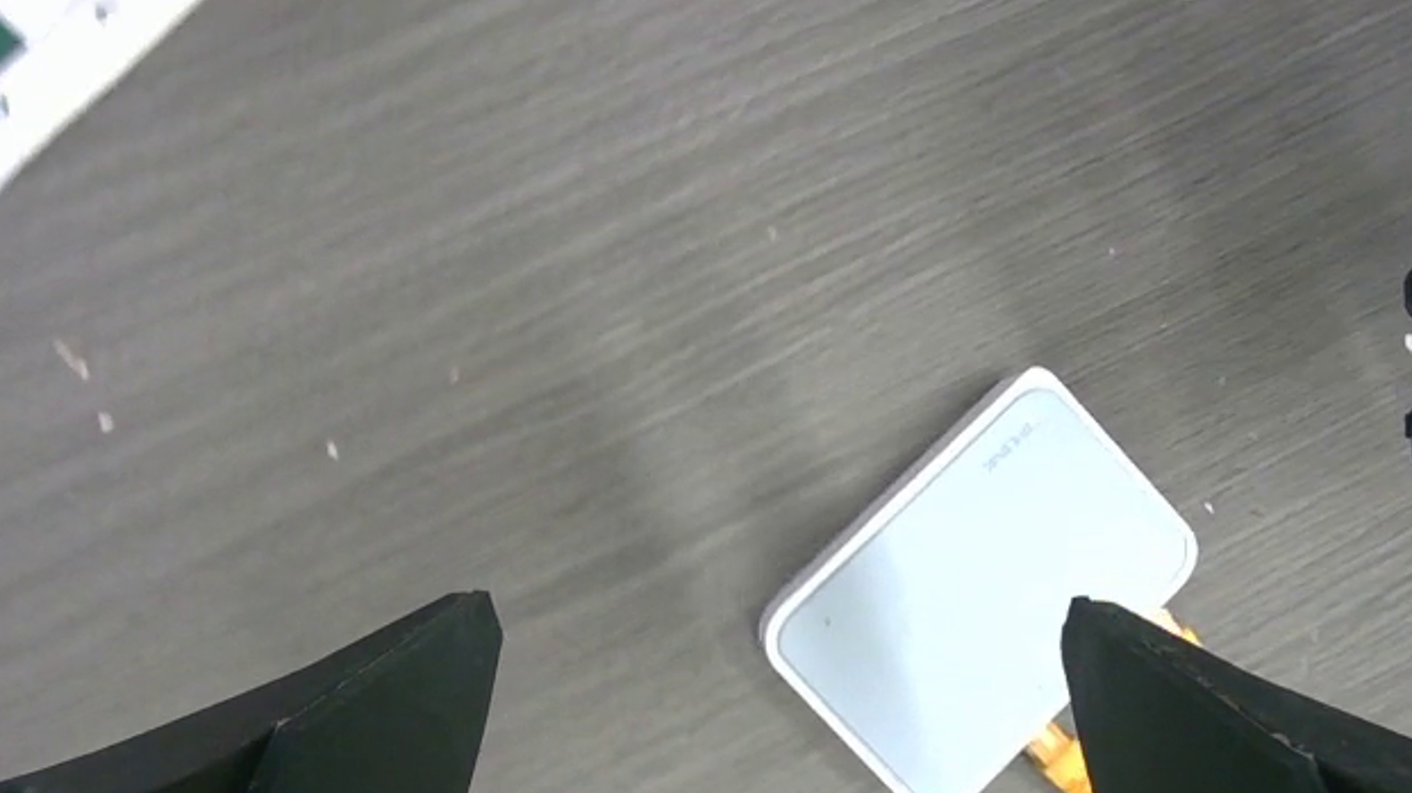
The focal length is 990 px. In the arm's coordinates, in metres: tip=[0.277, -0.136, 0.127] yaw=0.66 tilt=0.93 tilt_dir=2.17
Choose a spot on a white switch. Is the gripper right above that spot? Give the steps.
White switch: at (981, 589)
Going straight down, the gripper lands at: (743, 589)
Gap right in the picture ≈ 0.060 m
Gap up in the picture ≈ 0.000 m
Picture right, in the arm's axes = (cos(yaw), sin(yaw)) = (cos(0.66), sin(0.66)) = (0.790, 0.613)
Picture up, in the arm's axes = (-sin(yaw), cos(yaw)) = (-0.613, 0.790)
Move = gap right × picture right + gap up × picture up = 0.060 × (0.790, 0.613) + 0.000 × (-0.613, 0.790) = (0.047, 0.037) m
Target = tip + move = (0.277, -0.136) + (0.047, 0.037) = (0.324, -0.099) m
Length of the move = √(0.047² + 0.037²) = 0.060 m
Lined up (within 0.02 m)? 0.060 ≥ 0.02, so no
